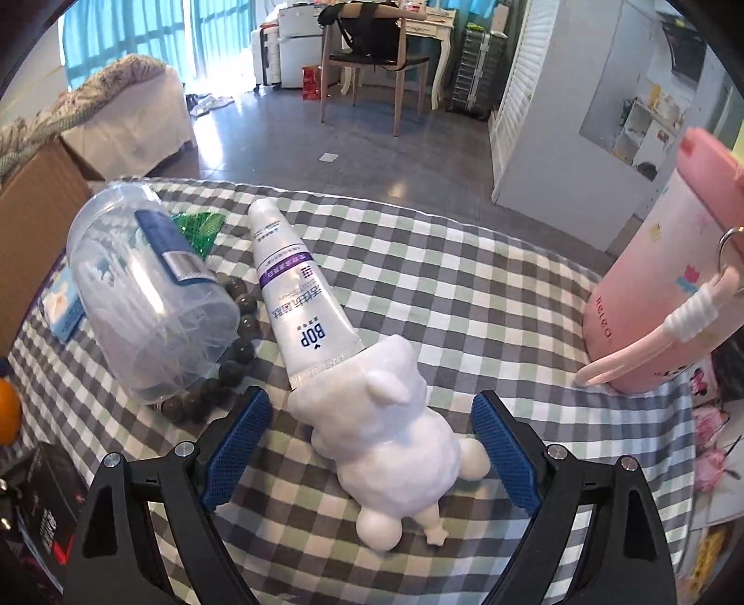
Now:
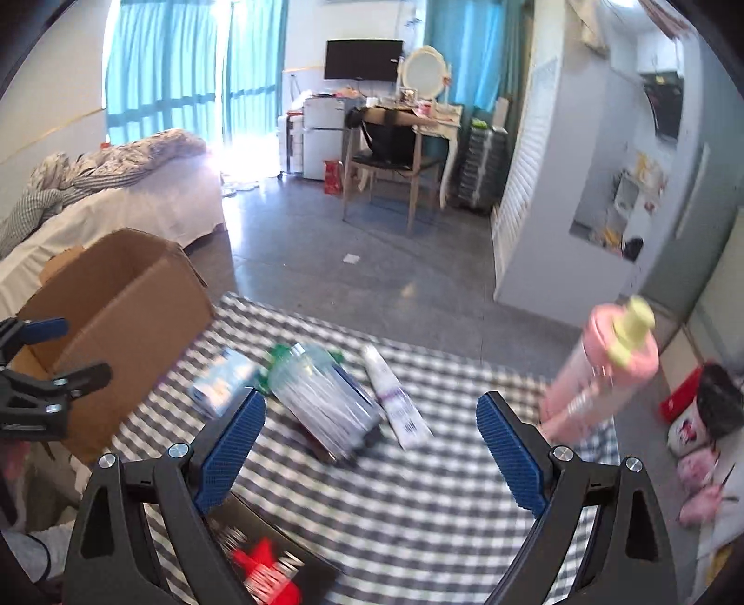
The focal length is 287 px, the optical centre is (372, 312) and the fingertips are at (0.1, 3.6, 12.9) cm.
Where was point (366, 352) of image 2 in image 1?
[258, 207]
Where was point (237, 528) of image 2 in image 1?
[51, 512]
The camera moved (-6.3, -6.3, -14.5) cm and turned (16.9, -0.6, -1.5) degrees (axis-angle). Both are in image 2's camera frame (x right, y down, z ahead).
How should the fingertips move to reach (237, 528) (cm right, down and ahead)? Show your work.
Same point in image 1: (51, 512)
Lens distortion: too large to triangulate
Depth by eye ≈ 15.5 cm
Right of the camera ≈ -10.3 cm
Down from the camera ≈ 16.6 cm
Offset = (right, down, depth) − fingertips = (-10.3, 16.6, 15.5) − (0.1, 3.6, 12.9) = (-10.4, 13.0, 2.6) cm
Would closing now pinch that exact spot? no
